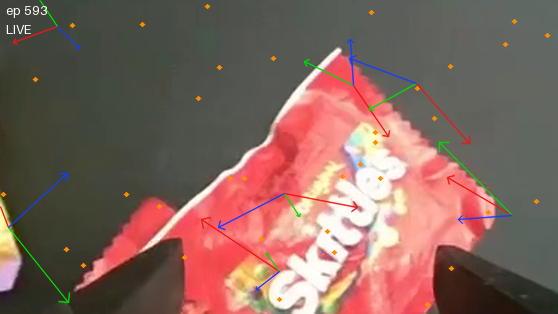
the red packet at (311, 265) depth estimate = 13 centimeters
